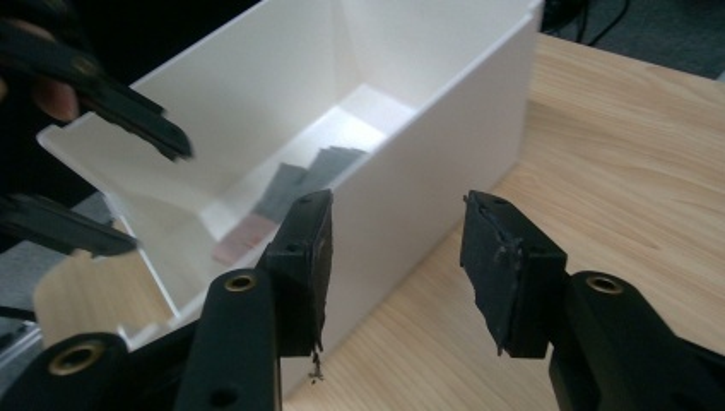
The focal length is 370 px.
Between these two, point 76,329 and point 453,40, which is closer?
point 453,40

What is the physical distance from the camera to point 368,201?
0.672 ft

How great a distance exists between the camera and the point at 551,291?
0.074 meters

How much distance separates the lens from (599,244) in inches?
10.88

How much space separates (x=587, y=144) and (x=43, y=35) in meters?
0.373

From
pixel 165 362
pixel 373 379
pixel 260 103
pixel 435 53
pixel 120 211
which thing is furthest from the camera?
pixel 260 103

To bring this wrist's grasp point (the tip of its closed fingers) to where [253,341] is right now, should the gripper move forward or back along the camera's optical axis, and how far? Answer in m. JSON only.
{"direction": "back", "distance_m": 0.057}

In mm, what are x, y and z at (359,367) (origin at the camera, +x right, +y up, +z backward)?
(-1, -116, -265)

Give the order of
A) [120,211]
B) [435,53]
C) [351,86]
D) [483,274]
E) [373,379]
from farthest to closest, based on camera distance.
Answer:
1. [351,86]
2. [435,53]
3. [120,211]
4. [373,379]
5. [483,274]

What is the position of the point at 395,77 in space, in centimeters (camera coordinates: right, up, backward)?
(3.5, 13.2, -38.5)

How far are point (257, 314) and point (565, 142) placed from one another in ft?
1.144

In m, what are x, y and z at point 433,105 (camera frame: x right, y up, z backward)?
(0.038, 0.053, -0.198)

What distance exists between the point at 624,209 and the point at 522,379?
157 mm

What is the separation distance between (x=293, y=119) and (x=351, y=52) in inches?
3.83

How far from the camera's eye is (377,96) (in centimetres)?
42.2

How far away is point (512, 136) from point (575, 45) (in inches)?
8.10

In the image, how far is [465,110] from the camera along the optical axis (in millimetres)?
224

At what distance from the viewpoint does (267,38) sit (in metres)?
0.337

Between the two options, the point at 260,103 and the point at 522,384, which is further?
the point at 260,103

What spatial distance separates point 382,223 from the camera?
0.748 feet

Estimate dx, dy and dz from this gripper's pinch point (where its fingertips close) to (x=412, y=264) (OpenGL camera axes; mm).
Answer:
(31, -40, -181)

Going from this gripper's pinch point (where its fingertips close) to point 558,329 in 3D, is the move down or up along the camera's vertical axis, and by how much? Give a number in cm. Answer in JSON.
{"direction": "down", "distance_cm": 1.8}

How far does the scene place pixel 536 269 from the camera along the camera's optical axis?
0.072 meters

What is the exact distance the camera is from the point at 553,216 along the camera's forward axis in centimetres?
29.8

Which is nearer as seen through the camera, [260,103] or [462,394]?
[462,394]

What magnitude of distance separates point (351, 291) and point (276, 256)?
0.594ft

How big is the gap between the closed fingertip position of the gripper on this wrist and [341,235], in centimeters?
9.5
